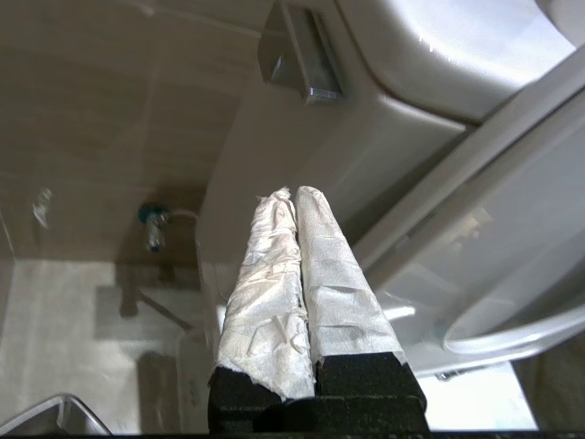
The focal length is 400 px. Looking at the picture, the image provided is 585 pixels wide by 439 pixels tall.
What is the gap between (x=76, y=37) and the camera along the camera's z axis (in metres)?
0.40

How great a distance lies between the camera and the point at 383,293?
0.806ft

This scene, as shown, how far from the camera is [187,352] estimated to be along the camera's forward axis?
774mm

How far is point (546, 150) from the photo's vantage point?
0.590ft

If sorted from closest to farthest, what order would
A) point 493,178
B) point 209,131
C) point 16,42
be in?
point 493,178, point 16,42, point 209,131

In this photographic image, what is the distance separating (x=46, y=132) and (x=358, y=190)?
0.45 m

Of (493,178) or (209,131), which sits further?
(209,131)

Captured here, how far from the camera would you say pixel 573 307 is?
1.326ft

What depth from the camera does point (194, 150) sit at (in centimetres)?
56.2

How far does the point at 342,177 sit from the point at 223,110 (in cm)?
31.5

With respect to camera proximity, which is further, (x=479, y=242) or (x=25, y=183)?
(x=25, y=183)

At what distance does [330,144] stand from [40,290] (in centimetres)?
74.9

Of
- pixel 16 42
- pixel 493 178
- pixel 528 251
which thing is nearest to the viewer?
pixel 493 178

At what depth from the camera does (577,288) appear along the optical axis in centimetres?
41.0

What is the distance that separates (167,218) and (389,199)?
0.48 metres

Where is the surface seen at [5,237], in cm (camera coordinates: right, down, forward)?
(-51.1, 3.2, 65.7)

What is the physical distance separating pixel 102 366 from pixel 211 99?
538 millimetres

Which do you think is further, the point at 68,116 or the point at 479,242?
the point at 68,116

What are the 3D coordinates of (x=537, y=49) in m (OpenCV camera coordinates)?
(0.147, -0.103, 0.256)

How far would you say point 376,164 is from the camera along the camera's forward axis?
0.753 ft

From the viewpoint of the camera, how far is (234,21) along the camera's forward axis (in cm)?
41.0

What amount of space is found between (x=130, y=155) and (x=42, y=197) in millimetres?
187

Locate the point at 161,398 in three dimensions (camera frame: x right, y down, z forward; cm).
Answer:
(-24.4, 33.4, 71.1)
